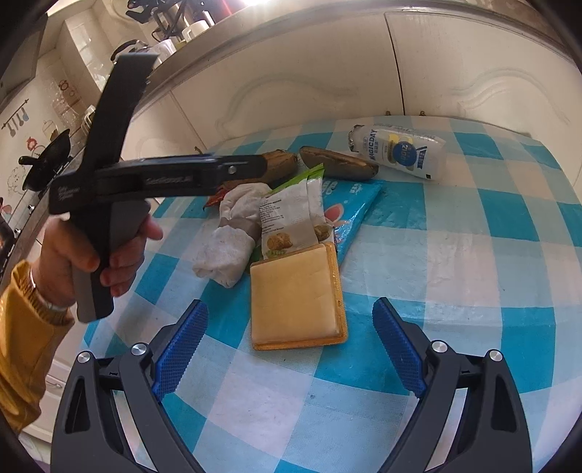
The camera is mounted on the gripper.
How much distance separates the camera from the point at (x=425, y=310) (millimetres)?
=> around 112 millimetres
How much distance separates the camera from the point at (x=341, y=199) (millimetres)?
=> around 173 millimetres
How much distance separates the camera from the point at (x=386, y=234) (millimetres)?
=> around 155 millimetres
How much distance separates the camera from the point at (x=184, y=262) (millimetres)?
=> around 211 millimetres
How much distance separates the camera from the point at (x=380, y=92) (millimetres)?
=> around 247 millimetres
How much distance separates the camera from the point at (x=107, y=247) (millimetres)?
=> around 129 millimetres
